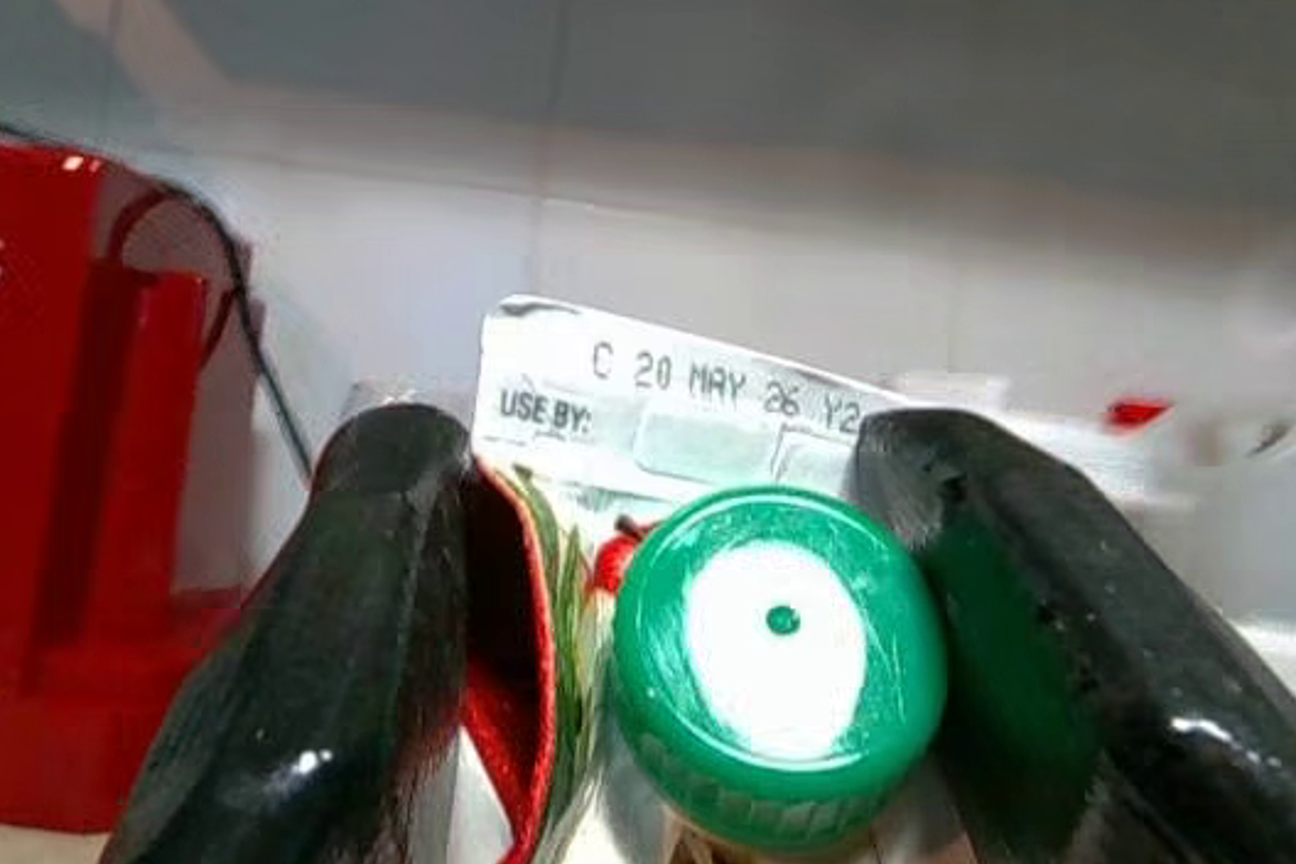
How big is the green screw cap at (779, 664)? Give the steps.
Real span: about 2.9 cm
Endpoints: (779, 487), (779, 850)
Apparent span = 850 - 487 = 363 px
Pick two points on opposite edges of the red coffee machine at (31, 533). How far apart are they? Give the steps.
Real span: about 27.2 cm
Endpoints: (31, 146), (31, 823)
Apparent span = 823 - 146 = 677 px
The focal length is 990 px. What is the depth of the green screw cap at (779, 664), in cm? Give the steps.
Distance = focal length * real span / apparent span = 990 * 2.9 / 363 = 7.9 cm
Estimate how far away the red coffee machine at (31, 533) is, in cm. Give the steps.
Distance = focal length * real span / apparent span = 990 * 27.2 / 677 = 39.8 cm
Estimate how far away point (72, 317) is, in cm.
40.9
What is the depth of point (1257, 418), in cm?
54.0
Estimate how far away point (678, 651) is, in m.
0.08
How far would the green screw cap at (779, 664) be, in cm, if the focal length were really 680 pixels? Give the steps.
Distance = focal length * real span / apparent span = 680 * 2.9 / 363 = 5.4 cm
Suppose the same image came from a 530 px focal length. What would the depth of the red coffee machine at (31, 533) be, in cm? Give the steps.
Distance = focal length * real span / apparent span = 530 * 27.2 / 677 = 21.3 cm
